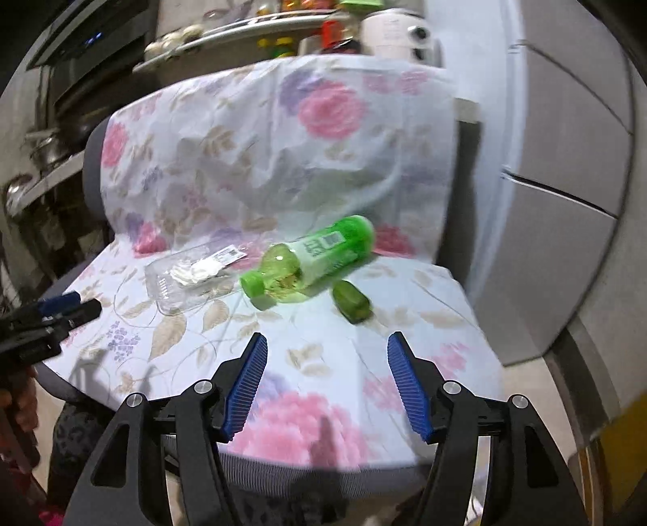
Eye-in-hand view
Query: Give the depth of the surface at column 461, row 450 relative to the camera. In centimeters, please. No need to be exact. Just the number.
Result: 5
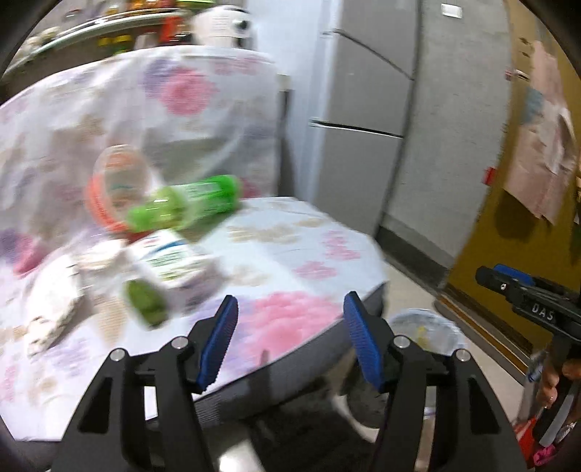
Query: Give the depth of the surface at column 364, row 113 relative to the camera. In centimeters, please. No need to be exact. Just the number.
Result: 57
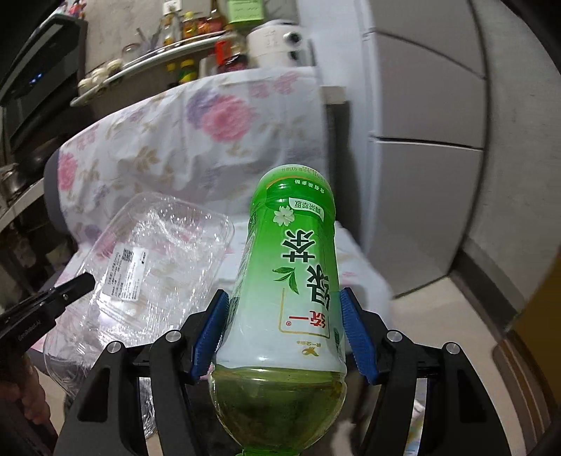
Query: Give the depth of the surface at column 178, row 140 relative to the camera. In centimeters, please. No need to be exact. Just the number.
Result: 39
